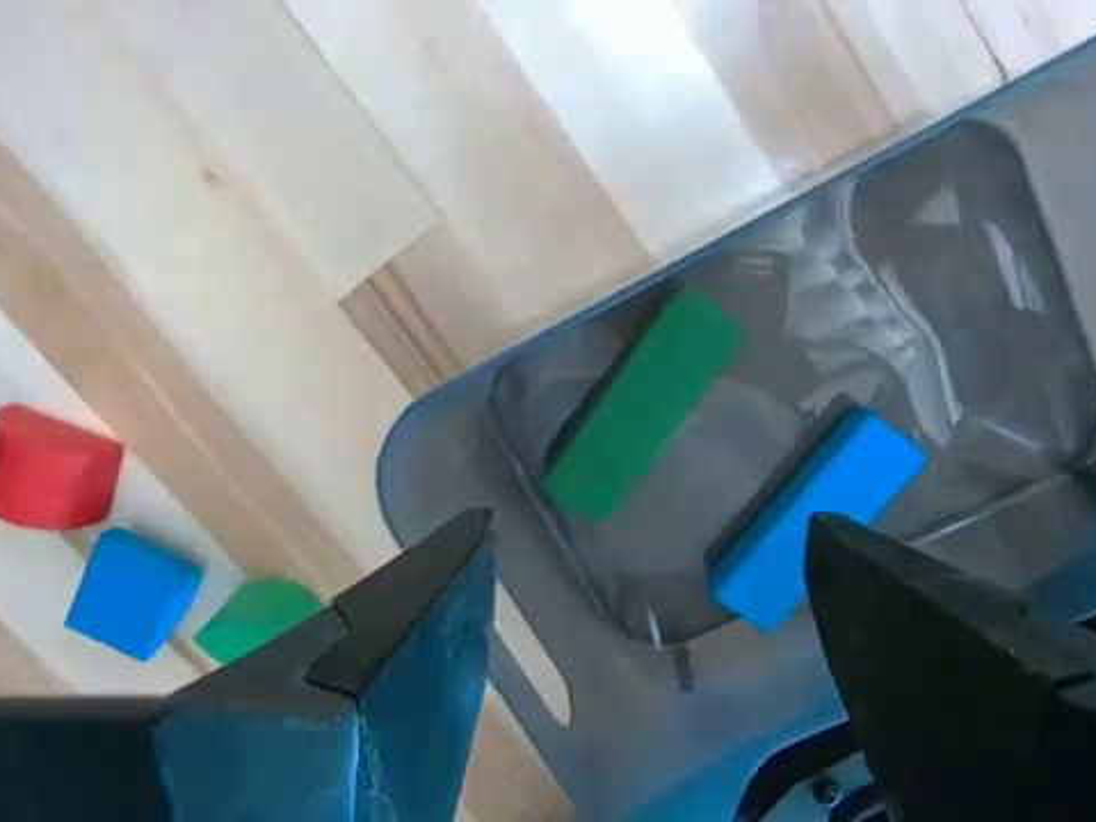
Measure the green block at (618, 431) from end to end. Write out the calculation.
True size ≈ 7.8 cm
Endpoints: (560, 508), (716, 306)
Apparent size = sqrt((716 - 560)^2 + (508 - 306)^2) = 255 px
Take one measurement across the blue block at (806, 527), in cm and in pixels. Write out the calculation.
True size ≈ 7.6 cm
Endpoints: (731, 611), (894, 429)
Apparent size = sqrt((894 - 731)^2 + (611 - 429)^2) = 244 px
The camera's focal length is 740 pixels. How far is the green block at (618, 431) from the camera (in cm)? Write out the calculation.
Depth = focal length * true size / apparent size = 740 * 7.8 / 255 = 22.6 cm
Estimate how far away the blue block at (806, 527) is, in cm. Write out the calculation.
Depth = focal length * true size / apparent size = 740 * 7.6 / 244 = 23.0 cm
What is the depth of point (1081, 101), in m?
0.208
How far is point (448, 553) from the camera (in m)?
0.091
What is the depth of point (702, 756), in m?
0.272
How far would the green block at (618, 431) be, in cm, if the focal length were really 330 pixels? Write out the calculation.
Depth = focal length * true size / apparent size = 330 * 7.8 / 255 = 10.1 cm
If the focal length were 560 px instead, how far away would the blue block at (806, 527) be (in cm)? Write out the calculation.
Depth = focal length * true size / apparent size = 560 * 7.6 / 244 = 17.4 cm
